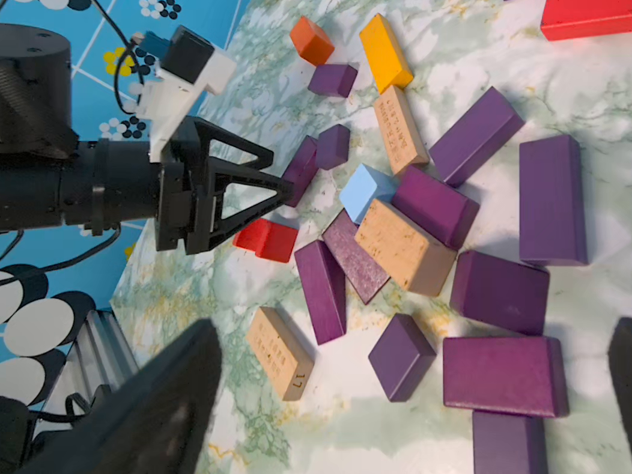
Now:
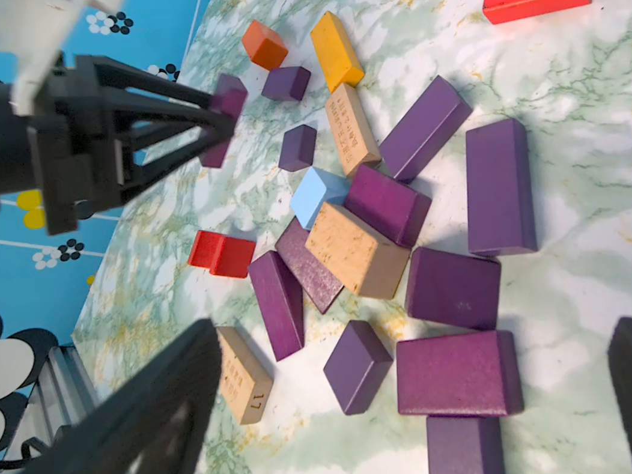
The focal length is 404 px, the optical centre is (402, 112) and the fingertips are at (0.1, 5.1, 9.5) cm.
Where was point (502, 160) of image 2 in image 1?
[556, 175]
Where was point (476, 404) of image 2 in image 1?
[523, 404]
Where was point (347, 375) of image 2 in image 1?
[392, 364]
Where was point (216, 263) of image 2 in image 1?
[262, 246]
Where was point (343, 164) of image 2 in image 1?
[391, 163]
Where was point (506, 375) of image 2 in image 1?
[554, 379]
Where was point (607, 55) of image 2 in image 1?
out of view
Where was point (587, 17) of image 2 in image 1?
out of view
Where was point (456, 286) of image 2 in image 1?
[505, 291]
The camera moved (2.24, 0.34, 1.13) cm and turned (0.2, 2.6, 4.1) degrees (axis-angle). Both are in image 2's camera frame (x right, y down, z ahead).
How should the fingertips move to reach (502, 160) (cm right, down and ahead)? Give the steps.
Match in image 1: (556, 175)
Lens distortion: small
Corrected for the turn = (556, 175) rotated by (-0.2, -2.6, -4.1) degrees = (539, 165)
Shift in x = 539 - 502 = 37 px
Pixels from centre = 539 - 402 = 137 px
Depth = (focal length · move right - pixels from centre · move ahead) / shift = (404 · 2.24 - 137 · 1.13) / 37 = (904.96 - 154.81) / 37 = 750.15 / 37 = 20.3 cm
Right of the camera = (x - centre x) · depth / focal length = (502 - 402) · 20.3 / 404 = 5.0 cm
Down from the camera = (y - centre y) · depth / focal length = (160 - 112) · 20.3 / 404 = 2.4 cm
Offset = (right, down, depth) - fingertips = (5.0, 2.4, 20.3) - (0.1, 5.1, 9.5) = (4.9, -2.7, 10.8) cm
Between the fingers? no
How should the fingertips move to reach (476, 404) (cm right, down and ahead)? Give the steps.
Match in image 1: (523, 404)
Lens distortion: small
Corrected for the turn = (523, 404) rotated by (-0.2, -2.6, -4.1) degrees = (524, 394)
Shift in x = 524 - 476 = 48 px
Pixels from centre = 524 - 402 = 122 px
Depth = (focal length · move right - pixels from centre · move ahead) / shift = (404 · 2.24 - 122 · 1.13) / 48 = (904.96 - 137.86) / 48 = 767.1 / 48 = 16.0 cm
Right of the camera ≈ 2.9 cm
Down from the camera ≈ 10.9 cm
Offset = (right, down, depth) - fingertips = (2.9, 10.9, 16.0) - (0.1, 5.1, 9.5) = (2.8, 5.8, 6.5) cm
Between the fingers? no
